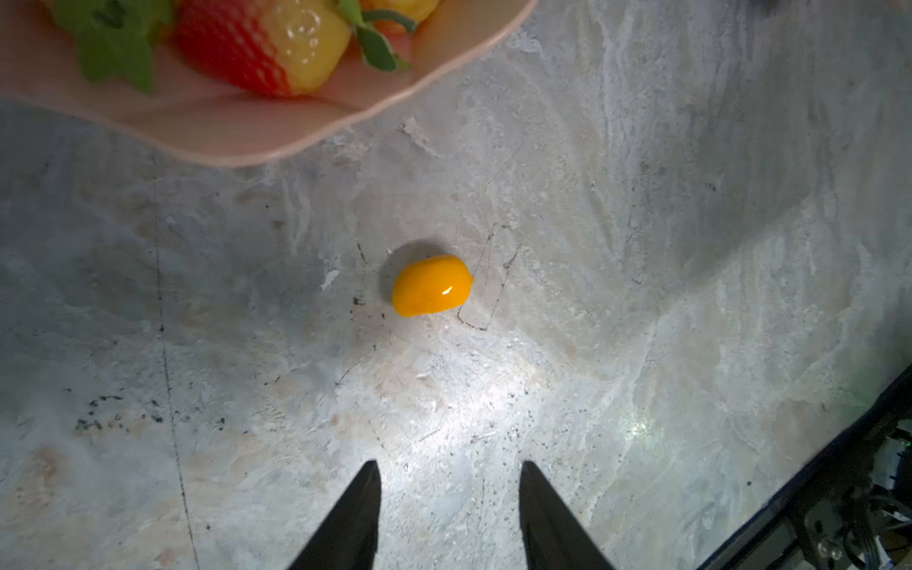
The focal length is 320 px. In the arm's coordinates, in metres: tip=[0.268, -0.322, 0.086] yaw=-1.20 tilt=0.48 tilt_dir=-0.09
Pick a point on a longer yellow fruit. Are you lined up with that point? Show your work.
Longer yellow fruit: at (435, 281)
Where the gripper would land: (417, 385)
Error right in the picture ≈ 0.006 m
Error up in the picture ≈ 0.052 m
Picture right, in the arm's axes = (cos(yaw), sin(yaw)) = (cos(-1.20), sin(-1.20)) = (0.362, -0.932)
Picture up, in the arm's axes = (-sin(yaw), cos(yaw)) = (0.932, 0.362)
Move = error right · picture right + error up · picture up = 0.006 · (0.362, -0.932) + 0.052 · (0.932, 0.362) = (0.051, 0.013) m
Target = tip + move = (0.268, -0.322) + (0.051, 0.013) = (0.319, -0.309) m
Length of the move = √(0.051² + 0.013²) = 0.053 m
Lined up (within 0.02 m)? 0.053 ≥ 0.02, so no
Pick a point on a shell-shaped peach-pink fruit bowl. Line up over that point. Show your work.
Shell-shaped peach-pink fruit bowl: at (216, 125)
Where the gripper would land: (417, 385)
Error right in the picture ≈ -0.067 m
Error up in the picture ≈ 0.098 m
Picture right, in the arm's axes = (cos(yaw), sin(yaw)) = (cos(-1.20), sin(-1.20)) = (0.362, -0.932)
Picture up, in the arm's axes = (-sin(yaw), cos(yaw)) = (0.932, 0.362)
Move = error right · picture right + error up · picture up = -0.067 · (0.362, -0.932) + 0.098 · (0.932, 0.362) = (0.067, 0.098) m
Target = tip + move = (0.268, -0.322) + (0.067, 0.098) = (0.335, -0.224) m
Length of the move = √(0.067² + 0.098²) = 0.119 m
Already lined up (within 0.02 m)? 0.119 ≥ 0.02, so no
